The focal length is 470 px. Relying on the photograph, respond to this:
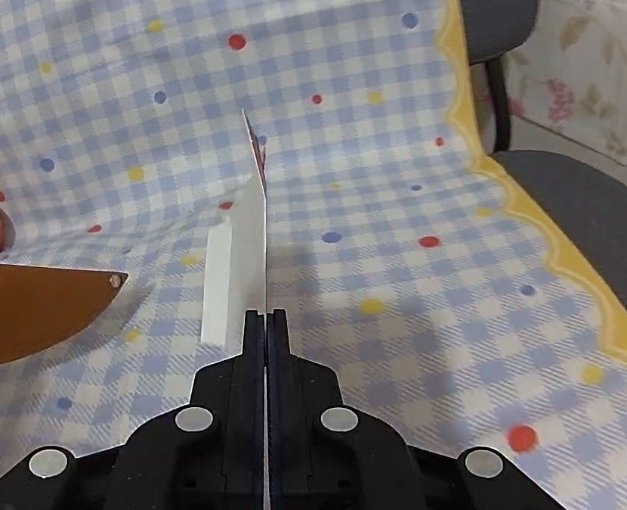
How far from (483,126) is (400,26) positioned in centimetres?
14.7

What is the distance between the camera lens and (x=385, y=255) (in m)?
0.326

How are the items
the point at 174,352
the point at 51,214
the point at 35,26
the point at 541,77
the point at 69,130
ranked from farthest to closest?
the point at 541,77 > the point at 51,214 > the point at 69,130 > the point at 35,26 > the point at 174,352

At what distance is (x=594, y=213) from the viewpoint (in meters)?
0.316

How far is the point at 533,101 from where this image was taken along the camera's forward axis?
0.552 metres

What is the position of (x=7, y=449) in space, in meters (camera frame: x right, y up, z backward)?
(-0.166, -0.115, -0.202)

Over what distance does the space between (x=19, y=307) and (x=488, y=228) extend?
0.313 metres

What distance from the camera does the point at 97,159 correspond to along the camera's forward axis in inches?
16.14

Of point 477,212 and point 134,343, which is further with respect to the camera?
point 477,212

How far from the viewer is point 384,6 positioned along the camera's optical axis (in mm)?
374

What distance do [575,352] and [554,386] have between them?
0.027 meters

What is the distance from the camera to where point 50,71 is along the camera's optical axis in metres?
0.347

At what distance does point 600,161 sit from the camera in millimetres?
490

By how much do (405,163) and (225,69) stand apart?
189 mm

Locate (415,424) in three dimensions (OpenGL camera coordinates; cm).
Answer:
(5.1, -8.3, -21.5)

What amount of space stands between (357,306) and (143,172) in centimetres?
26.4

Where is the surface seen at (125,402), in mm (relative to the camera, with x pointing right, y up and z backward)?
(-99, -82, -229)

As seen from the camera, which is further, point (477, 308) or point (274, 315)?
point (477, 308)

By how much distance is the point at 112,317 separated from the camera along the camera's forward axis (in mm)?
295

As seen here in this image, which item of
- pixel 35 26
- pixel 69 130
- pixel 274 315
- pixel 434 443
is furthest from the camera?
pixel 69 130

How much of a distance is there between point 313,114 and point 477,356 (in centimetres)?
27.6

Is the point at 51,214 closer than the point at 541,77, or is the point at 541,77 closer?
the point at 51,214

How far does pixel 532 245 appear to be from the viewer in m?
0.305
